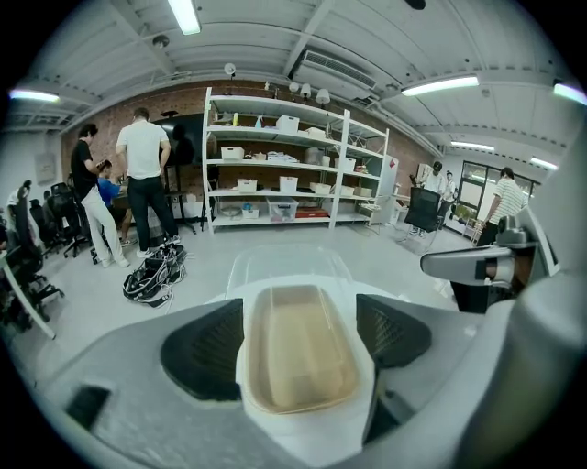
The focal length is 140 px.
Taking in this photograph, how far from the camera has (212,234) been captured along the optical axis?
178.0cm

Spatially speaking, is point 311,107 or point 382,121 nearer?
point 311,107

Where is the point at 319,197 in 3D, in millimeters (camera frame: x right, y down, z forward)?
(423, -668, 2707)

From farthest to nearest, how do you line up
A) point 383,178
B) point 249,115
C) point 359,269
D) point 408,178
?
point 408,178 > point 383,178 > point 249,115 > point 359,269

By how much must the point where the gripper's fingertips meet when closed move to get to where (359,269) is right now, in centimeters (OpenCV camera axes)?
(65.8, 37.3, 128.8)

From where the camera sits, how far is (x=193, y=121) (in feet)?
4.19

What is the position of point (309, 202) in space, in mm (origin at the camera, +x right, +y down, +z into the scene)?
(221, -558, 2727)

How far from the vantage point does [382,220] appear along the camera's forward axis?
287.8cm

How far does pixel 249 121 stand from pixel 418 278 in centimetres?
321.6

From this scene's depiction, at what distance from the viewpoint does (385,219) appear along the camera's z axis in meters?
2.91

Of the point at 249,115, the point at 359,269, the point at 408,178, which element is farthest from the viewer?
the point at 408,178

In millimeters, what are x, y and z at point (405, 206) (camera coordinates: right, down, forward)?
(2515, -566, 2745)

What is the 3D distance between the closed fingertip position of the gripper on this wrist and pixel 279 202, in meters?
1.84

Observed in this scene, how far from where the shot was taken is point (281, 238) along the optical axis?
74.86 inches

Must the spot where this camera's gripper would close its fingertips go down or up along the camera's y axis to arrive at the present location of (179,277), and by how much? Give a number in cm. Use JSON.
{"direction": "down", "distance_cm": 36.4}

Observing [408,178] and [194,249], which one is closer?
[194,249]

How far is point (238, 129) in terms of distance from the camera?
1405mm

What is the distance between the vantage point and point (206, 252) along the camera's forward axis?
1.40 metres

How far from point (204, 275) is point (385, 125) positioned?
444.0cm

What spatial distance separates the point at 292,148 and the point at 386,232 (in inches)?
94.51

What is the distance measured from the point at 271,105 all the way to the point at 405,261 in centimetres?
278.3

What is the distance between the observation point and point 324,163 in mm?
2065

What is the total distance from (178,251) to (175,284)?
0.41 m

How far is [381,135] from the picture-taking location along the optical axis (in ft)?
6.52

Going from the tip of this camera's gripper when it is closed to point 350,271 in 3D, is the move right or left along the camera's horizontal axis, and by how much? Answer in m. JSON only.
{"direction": "right", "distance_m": 0.538}

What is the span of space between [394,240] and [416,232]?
37.24 inches

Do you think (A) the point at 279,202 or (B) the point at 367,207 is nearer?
(A) the point at 279,202
